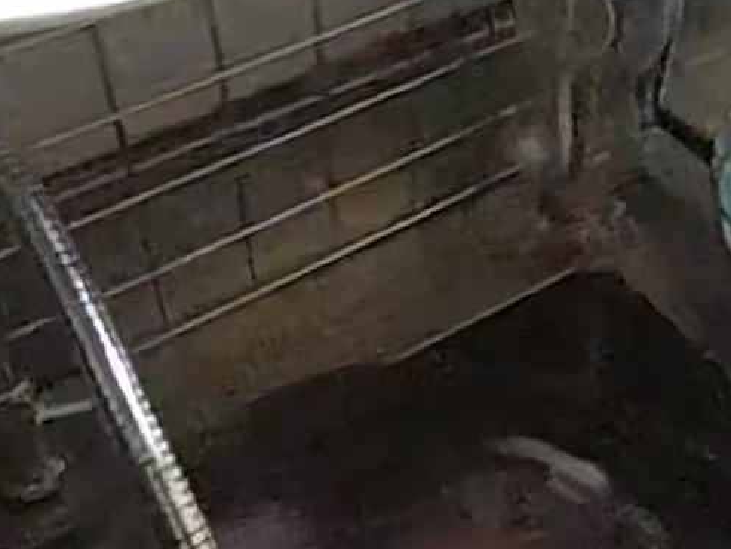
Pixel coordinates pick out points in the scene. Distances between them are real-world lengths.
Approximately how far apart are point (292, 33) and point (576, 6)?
153mm

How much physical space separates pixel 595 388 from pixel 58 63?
339mm

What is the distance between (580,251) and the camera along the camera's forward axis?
2.289 feet

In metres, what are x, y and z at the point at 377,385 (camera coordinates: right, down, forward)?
(0.007, 0.063, 0.671)

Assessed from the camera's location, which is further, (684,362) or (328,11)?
(684,362)

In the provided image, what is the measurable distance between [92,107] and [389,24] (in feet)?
0.520

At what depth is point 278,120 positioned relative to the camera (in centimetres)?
60.8

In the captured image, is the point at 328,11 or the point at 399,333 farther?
the point at 399,333

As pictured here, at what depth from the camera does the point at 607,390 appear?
2.198ft

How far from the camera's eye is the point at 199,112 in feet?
1.889

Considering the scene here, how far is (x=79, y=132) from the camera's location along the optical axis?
1.791 feet

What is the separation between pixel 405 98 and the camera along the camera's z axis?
0.637m

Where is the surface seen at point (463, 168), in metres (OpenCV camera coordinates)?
(0.055, -0.059, 0.659)

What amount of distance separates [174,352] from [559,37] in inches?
10.40

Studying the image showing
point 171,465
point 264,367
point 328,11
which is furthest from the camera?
point 264,367

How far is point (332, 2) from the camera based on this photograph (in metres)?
0.587

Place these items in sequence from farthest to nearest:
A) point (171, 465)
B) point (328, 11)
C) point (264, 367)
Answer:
point (264, 367) → point (328, 11) → point (171, 465)

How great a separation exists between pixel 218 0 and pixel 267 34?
36mm

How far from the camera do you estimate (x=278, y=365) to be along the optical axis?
650 millimetres

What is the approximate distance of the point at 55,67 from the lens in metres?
0.530

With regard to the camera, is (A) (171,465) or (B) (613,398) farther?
(B) (613,398)

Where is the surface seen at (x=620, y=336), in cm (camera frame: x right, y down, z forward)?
(14.8, 3.6, 67.6)

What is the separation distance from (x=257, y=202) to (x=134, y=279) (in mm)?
75
